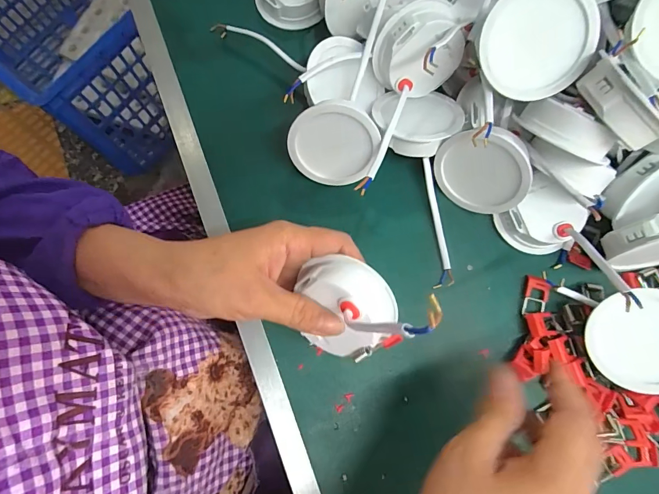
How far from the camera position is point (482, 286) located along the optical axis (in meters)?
0.322

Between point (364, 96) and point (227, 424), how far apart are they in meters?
0.300

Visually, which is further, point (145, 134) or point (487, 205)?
point (145, 134)

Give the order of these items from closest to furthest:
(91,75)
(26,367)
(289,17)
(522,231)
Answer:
(26,367), (522,231), (289,17), (91,75)

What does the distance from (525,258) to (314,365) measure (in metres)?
0.198

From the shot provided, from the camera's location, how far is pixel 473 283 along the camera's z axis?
12.69 inches

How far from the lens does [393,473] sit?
290mm

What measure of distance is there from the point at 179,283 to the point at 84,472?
0.358 feet

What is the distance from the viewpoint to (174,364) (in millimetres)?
296

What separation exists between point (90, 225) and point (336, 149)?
0.598ft

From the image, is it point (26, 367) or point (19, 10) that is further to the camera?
point (19, 10)

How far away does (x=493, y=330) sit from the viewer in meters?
0.315

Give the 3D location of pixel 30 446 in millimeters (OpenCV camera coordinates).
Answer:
(-143, 95, 175)

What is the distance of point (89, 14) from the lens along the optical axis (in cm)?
108.4

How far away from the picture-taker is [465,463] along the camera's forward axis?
0.203 metres

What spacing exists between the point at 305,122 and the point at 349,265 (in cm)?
12.0

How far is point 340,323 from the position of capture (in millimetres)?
237

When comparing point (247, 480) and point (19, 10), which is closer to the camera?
point (247, 480)

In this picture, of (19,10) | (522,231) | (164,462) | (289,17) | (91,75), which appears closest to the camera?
(164,462)

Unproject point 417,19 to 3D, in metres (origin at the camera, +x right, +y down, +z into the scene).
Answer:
(0.063, -0.164, 0.280)

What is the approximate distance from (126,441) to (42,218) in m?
0.153

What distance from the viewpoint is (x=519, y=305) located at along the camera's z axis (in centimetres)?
32.0

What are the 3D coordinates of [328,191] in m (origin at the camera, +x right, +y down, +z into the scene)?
(-0.001, -0.048, 0.330)
